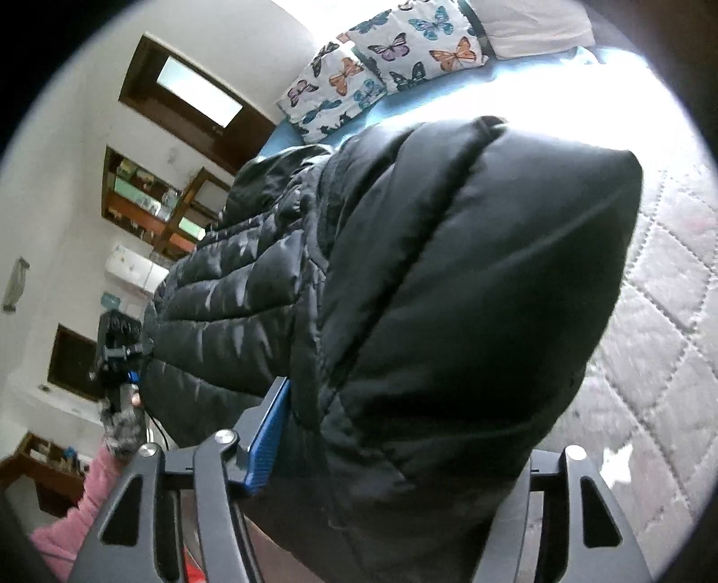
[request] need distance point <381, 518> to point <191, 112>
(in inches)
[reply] 104 in
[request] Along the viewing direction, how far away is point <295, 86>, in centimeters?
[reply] 108 cm
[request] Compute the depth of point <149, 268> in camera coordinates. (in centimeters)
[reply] 299 cm
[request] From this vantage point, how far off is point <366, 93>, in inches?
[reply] 41 in
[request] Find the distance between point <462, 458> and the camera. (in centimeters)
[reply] 6 cm
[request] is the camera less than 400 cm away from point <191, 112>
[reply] yes
